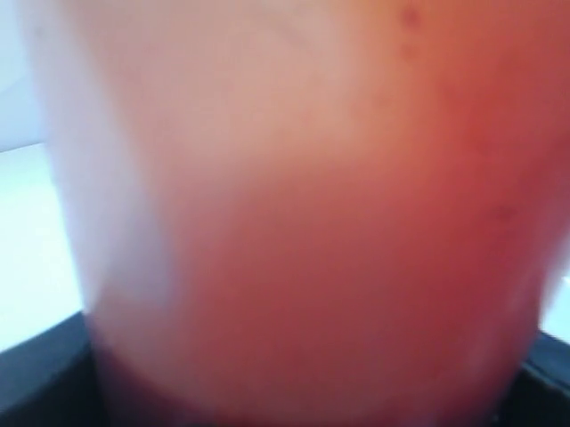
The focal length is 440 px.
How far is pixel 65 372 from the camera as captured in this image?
6.8cm

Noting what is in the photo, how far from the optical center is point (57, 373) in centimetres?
6.7

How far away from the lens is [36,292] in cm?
27.9

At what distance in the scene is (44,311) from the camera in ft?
0.875

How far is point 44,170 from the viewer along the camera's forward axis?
39.9 cm

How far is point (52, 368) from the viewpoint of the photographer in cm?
6.8

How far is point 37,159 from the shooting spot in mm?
412

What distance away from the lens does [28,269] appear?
29.5 cm
